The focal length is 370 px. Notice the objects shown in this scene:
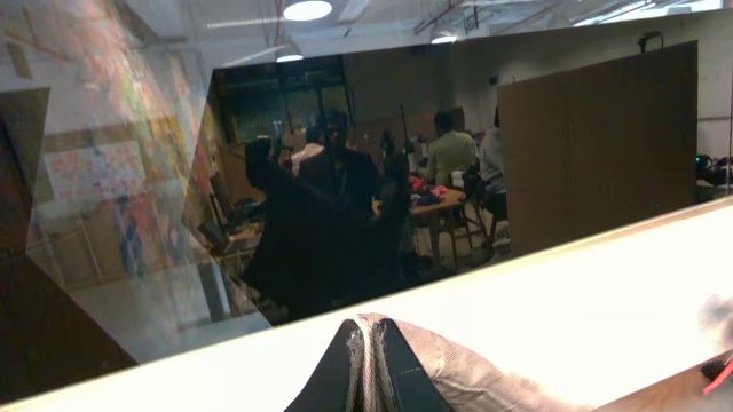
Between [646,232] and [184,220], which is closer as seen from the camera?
[184,220]

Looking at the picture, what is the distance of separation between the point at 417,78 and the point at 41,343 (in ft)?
2.307

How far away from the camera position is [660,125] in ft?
2.705

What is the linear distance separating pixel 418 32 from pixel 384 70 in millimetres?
90

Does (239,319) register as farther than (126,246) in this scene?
Yes

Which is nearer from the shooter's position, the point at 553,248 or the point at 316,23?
the point at 316,23

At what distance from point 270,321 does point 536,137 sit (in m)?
0.602

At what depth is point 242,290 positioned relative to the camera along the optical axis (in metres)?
0.600

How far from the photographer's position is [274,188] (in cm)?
59.2

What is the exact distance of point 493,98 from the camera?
68.8 cm

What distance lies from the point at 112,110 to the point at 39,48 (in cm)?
11.0

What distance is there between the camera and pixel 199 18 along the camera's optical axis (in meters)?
0.532

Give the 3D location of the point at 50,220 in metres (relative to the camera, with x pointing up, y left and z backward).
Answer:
(-0.019, 0.444, -0.514)

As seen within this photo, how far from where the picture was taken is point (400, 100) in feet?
2.079

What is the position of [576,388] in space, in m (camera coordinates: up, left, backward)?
(-0.397, -0.452, -0.803)

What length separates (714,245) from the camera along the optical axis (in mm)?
851

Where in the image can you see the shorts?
(459, 369)

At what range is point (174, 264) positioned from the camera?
56.7 centimetres
